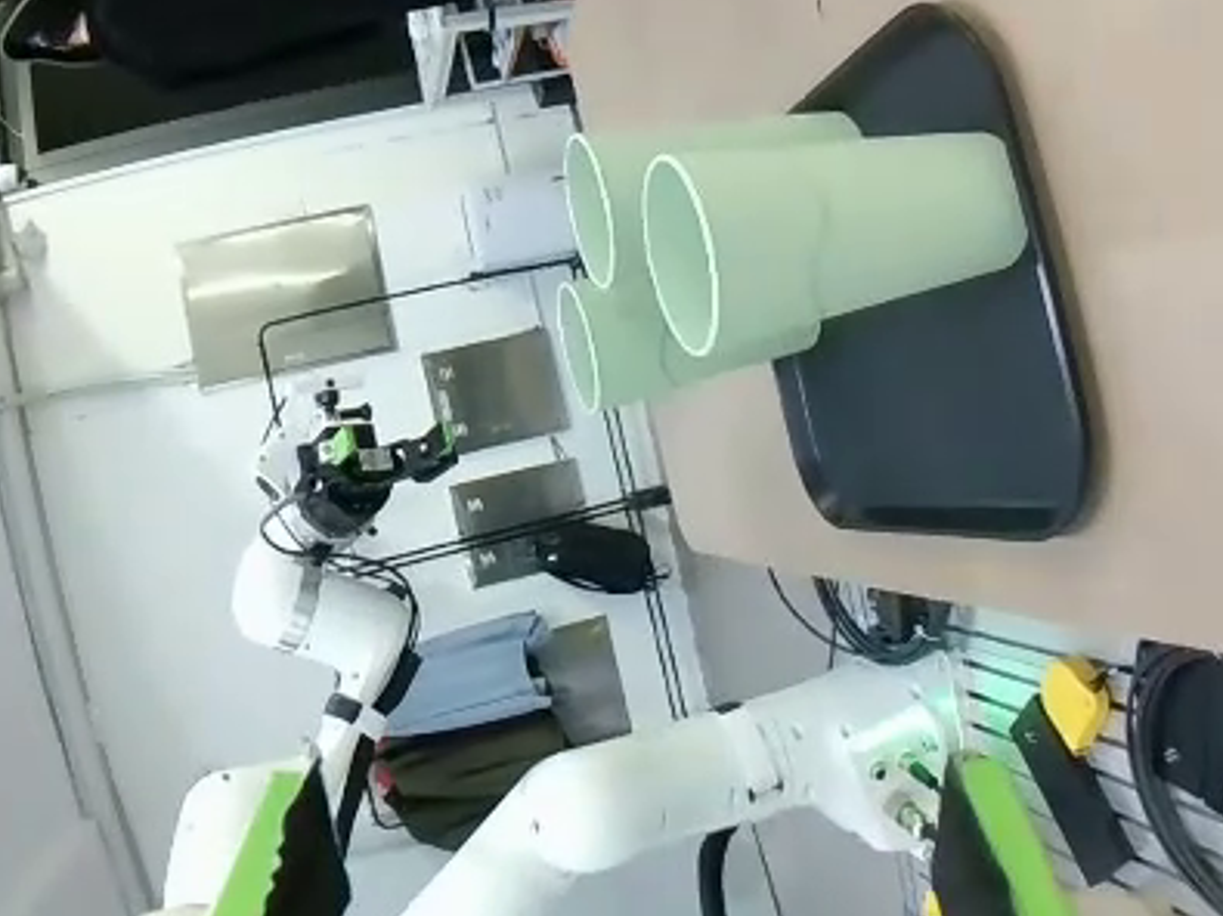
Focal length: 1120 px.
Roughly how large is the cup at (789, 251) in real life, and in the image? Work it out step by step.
Physical span ≈ 17.1 cm
Endpoints: (649, 260), (1026, 238)
Apparent span = √((1026 − 649)² + (260 − 238)²) = 378 px
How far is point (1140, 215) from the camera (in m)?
0.40
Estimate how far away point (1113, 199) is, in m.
0.42
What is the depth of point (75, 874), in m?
3.44
